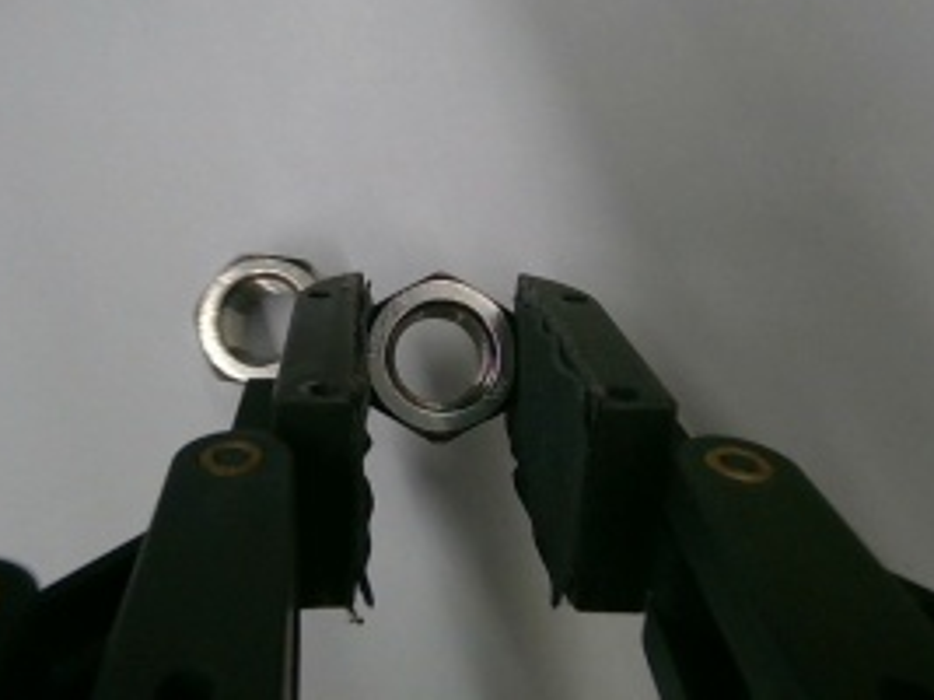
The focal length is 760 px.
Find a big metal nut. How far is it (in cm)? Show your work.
Pixel: (257, 278)
Opposite edges: (221, 376), (272, 256)
Span in the image = √((272 − 221)² + (376 − 256)²) = 130 px
Real span ≈ 2.1 cm
Depth = focal length × real span / span in the image = 760 × 2.1 / 130 = 12.3 cm
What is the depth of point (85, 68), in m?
0.148
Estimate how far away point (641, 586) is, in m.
0.074
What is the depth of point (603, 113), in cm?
12.9
